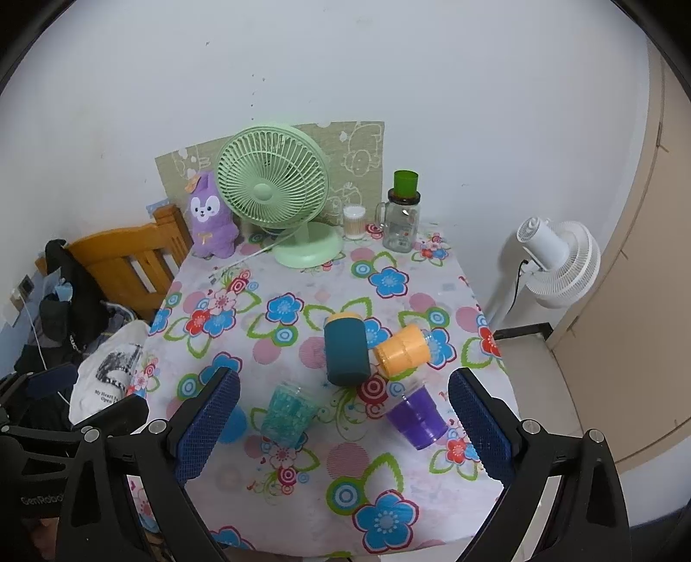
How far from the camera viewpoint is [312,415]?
0.331 m

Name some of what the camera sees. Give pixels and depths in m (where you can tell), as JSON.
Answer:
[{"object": "orange plastic cup", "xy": [401, 350], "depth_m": 0.374}, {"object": "see-through teal textured cup", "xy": [286, 411]}, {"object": "purple translucent cup", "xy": [416, 417], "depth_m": 0.300}, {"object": "white floor fan", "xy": [556, 263], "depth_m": 0.578}, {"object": "dark teal cylindrical cup", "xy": [346, 350], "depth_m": 0.383}]

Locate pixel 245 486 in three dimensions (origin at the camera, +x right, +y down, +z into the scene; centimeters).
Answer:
(-13.9, 27.0, 28.4)

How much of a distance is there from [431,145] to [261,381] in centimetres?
64.1

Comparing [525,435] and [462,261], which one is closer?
[525,435]

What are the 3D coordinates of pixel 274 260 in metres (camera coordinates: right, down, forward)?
(-0.168, -0.085, 0.622)

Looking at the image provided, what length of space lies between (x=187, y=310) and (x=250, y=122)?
0.455 metres

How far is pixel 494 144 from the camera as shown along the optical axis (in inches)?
21.32

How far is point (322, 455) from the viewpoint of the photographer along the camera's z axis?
0.323 metres

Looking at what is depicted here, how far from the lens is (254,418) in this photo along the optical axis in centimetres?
36.1

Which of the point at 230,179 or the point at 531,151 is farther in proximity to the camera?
the point at 531,151

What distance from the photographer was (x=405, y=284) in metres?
0.547

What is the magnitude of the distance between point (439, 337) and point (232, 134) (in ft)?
2.087

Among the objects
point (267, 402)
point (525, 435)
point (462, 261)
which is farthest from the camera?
point (462, 261)

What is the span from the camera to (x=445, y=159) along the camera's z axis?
585 mm

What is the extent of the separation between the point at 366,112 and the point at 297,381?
575 millimetres

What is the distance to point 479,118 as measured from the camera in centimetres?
49.3

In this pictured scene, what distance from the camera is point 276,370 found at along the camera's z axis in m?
0.420
